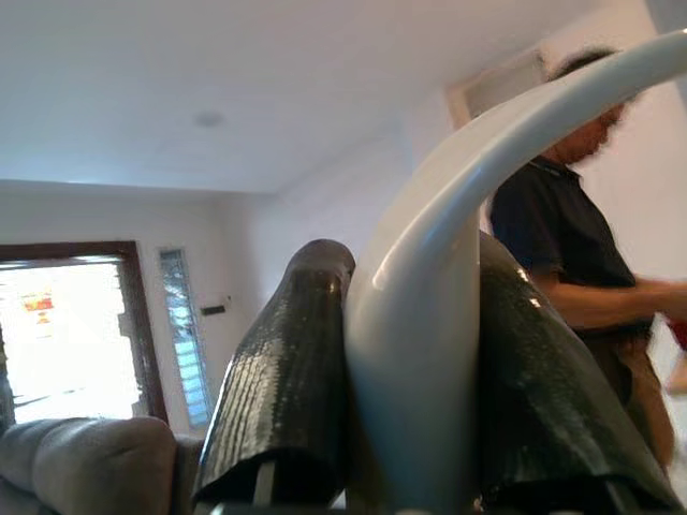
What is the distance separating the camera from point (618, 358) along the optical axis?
0.957 meters

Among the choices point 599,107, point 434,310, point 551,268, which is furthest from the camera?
point 551,268

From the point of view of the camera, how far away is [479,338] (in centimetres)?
6.3

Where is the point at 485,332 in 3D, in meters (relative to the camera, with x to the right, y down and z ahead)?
(0.021, 0.012, 0.063)

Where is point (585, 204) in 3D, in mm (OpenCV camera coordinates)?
(573, -113, 1010)

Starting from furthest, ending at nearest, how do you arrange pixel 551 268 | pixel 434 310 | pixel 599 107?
pixel 551 268 > pixel 599 107 > pixel 434 310

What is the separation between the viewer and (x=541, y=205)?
95.0 centimetres

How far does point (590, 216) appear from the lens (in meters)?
0.995

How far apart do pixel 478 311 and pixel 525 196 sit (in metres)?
0.985

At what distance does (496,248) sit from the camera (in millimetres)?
77

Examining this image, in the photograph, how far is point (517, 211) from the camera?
3.128 ft

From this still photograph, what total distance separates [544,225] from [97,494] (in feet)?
3.573

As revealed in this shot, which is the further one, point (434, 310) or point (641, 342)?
point (641, 342)

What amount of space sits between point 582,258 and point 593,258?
22mm

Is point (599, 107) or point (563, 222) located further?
point (563, 222)

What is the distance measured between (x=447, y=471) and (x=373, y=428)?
0.040 feet

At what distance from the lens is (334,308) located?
69 millimetres

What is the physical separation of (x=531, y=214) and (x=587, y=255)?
0.495 feet

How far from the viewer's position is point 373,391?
0.061 meters

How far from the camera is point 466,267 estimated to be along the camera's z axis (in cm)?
5.9

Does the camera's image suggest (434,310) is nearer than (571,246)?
Yes

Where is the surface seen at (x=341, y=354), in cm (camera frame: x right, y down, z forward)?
(0.0, 1.5, 6.4)
